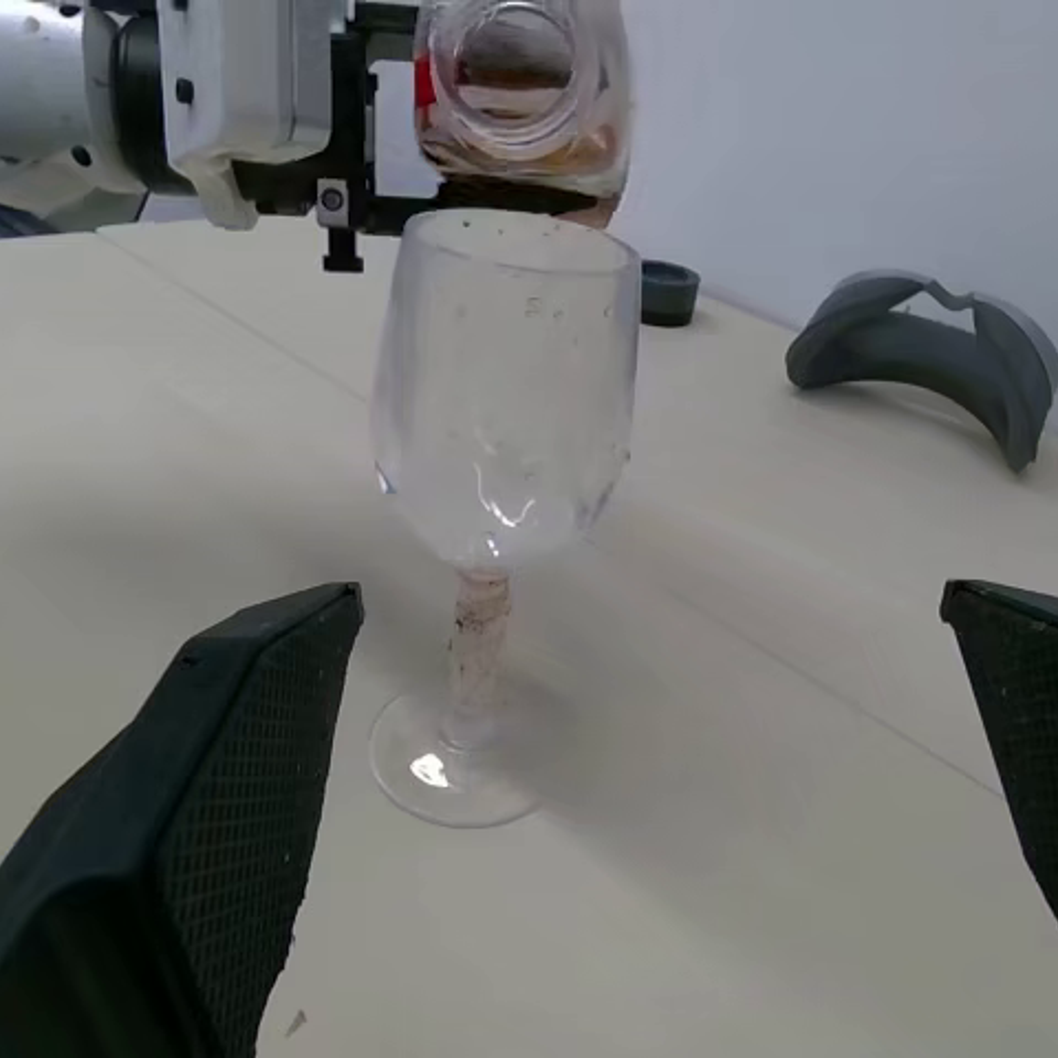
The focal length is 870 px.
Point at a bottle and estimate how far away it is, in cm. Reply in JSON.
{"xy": [545, 115], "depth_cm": 20.7}
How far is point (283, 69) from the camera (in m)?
0.21
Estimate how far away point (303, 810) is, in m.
0.08
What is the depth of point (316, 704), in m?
0.09
